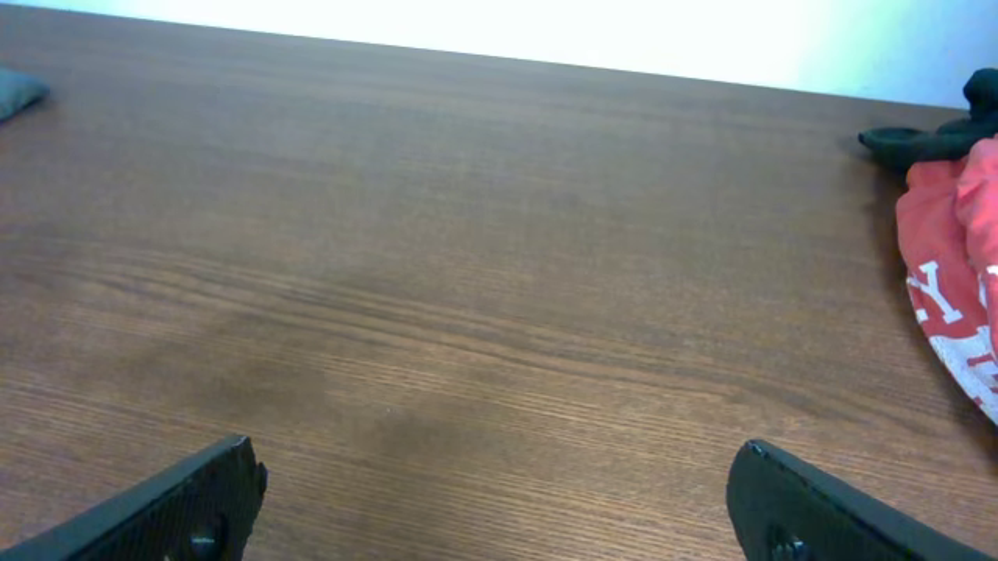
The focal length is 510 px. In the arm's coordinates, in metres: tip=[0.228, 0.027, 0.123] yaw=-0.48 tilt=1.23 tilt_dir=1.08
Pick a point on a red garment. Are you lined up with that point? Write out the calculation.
Red garment: pixel (955, 289)
Where the gripper would land if it went straight down: below the image
Error right in the image ≈ 0.279 m
Error up in the image ≈ 0.170 m
Image right, in the arm's axes = (cos(yaw), sin(yaw)) = (cos(-0.48), sin(-0.48)) = (0.887, -0.462)
Image up, in the arm's axes = (-sin(yaw), cos(yaw)) = (0.462, 0.887)
Move = error right × image right + error up × image up = 0.279 × (0.887, -0.462) + 0.170 × (0.462, 0.887) = (0.326, 0.022) m
Target = tip + move = (0.228, 0.027) + (0.326, 0.022) = (0.554, 0.049) m
Distance to move = √(0.326² + 0.022²) = 0.327 m
Lined up (within 0.02 m)? 0.327 ≥ 0.02, so no
